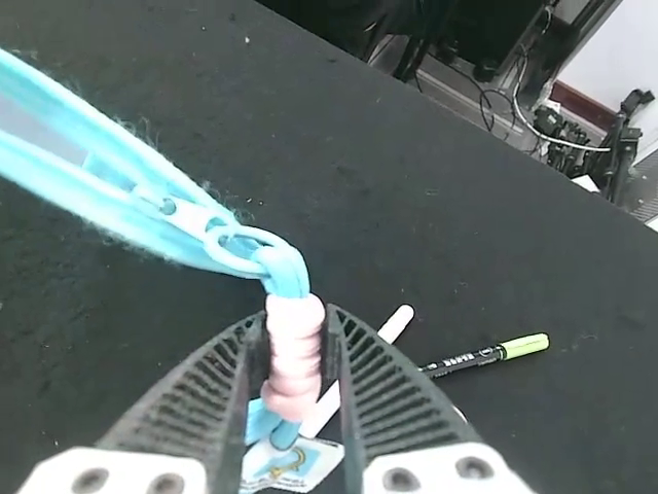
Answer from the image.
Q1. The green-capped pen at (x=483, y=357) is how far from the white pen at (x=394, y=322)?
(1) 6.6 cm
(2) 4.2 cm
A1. 1

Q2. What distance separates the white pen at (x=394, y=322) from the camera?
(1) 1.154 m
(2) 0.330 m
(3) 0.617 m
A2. 2

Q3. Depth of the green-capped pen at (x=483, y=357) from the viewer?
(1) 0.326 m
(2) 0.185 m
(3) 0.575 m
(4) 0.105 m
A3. 1

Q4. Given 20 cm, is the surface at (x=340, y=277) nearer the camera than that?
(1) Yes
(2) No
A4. 2

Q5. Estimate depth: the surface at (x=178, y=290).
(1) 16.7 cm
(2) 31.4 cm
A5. 2

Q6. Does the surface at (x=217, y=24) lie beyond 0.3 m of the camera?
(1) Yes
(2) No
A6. 1

